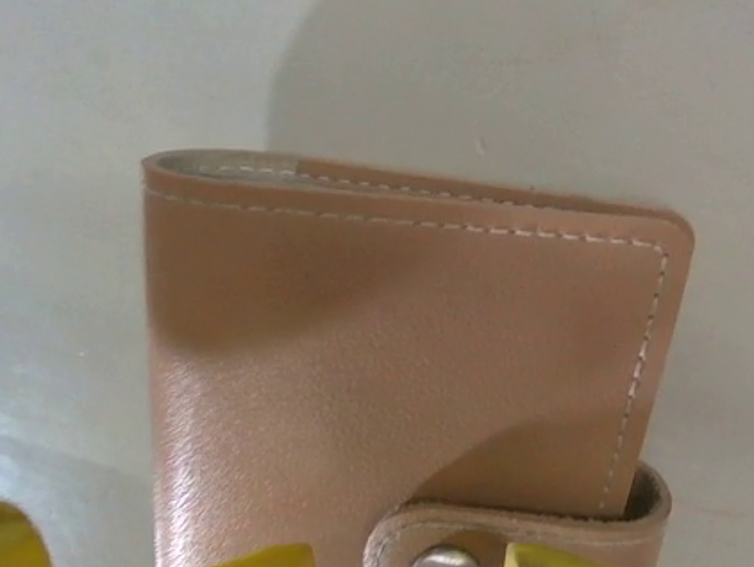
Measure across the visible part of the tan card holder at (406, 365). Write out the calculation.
Real size: about 7.7 cm
Opposite edges: (158, 442), (665, 487)
Size in the image = sqrt((665 - 158)^2 + (487 - 442)^2) = 509 px
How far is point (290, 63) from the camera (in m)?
0.100
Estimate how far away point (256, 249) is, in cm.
9.0
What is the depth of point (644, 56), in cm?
9.4
